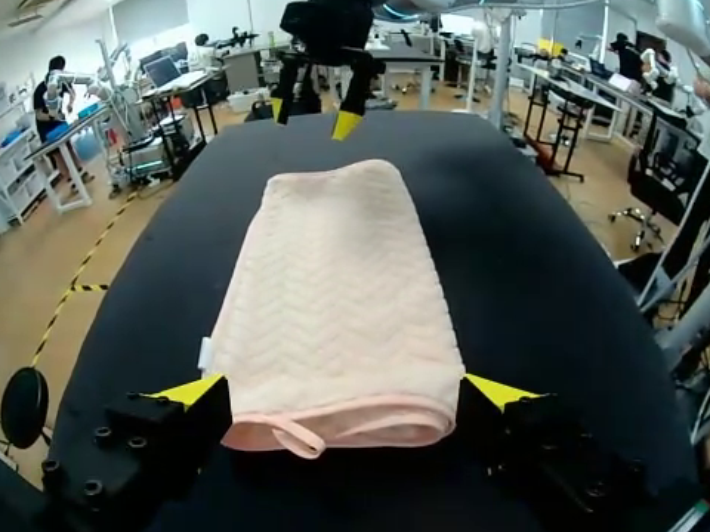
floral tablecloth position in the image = can't see any floral tablecloth
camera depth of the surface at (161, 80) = 153 cm
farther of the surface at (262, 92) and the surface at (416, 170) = the surface at (262, 92)
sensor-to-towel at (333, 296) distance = 28 cm
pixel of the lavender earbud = no lavender earbud in view
